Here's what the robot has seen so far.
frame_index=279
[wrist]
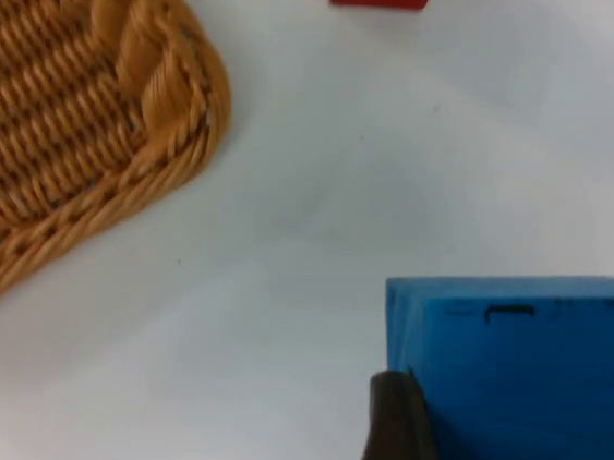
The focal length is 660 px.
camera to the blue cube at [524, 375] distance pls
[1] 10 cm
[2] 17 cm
[1]
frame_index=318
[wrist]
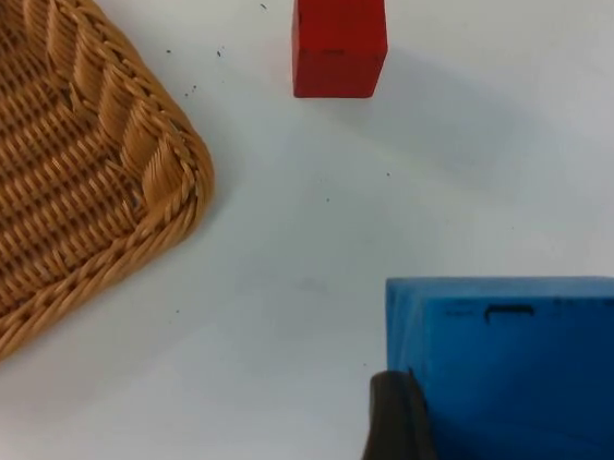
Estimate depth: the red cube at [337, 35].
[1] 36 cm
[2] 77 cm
[1]
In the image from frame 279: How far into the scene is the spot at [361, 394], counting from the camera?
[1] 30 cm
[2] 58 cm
[1]
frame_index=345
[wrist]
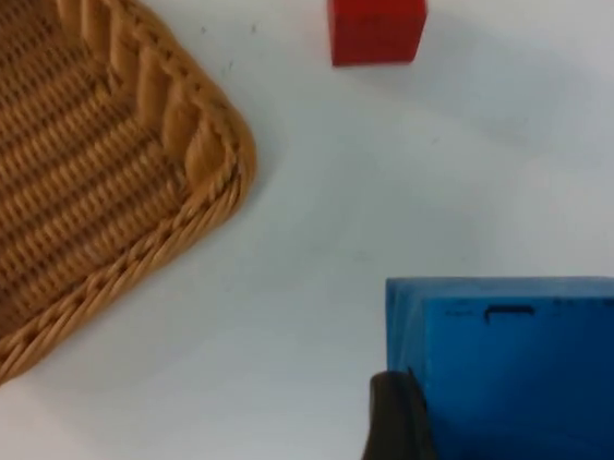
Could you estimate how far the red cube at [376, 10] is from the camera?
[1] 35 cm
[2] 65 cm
[1]
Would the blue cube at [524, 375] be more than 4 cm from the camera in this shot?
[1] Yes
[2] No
[1]
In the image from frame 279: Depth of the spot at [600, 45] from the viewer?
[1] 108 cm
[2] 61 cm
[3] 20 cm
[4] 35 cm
[4]
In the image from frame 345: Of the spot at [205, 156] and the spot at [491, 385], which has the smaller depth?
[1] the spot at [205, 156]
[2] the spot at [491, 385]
[2]
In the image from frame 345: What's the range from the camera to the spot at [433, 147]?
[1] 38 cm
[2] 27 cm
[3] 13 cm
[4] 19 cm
[1]
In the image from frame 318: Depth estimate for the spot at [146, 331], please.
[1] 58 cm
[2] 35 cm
[2]
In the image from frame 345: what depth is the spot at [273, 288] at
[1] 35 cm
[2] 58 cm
[1]
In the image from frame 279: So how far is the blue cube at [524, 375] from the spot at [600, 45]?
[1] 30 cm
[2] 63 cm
[1]
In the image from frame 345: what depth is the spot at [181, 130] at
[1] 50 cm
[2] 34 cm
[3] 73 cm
[2]
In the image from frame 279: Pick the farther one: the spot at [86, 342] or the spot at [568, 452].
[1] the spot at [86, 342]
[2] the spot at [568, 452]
[1]
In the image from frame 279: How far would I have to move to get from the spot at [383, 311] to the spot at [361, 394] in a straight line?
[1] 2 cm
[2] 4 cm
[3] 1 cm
[2]
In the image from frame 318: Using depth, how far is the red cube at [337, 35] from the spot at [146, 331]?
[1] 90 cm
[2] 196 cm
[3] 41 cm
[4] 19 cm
[4]
